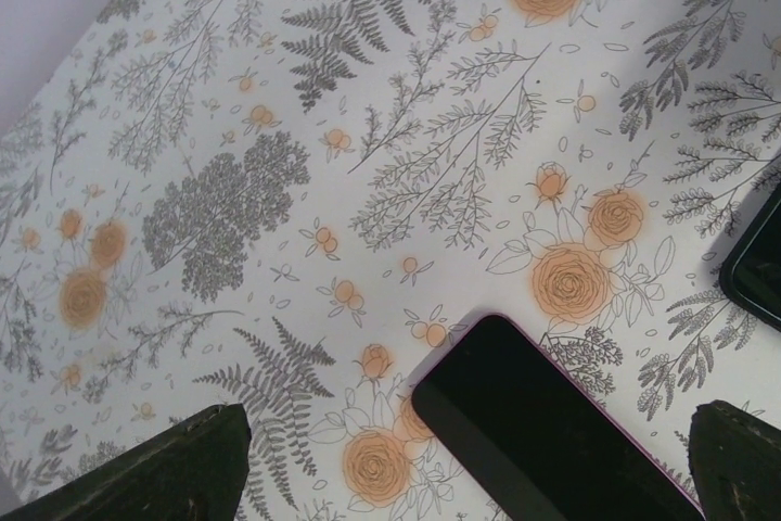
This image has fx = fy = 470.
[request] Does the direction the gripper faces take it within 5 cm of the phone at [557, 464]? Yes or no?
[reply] no
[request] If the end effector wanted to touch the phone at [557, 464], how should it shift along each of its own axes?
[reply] right: 4.5 cm, then down: 11.7 cm, then forward: 9.5 cm
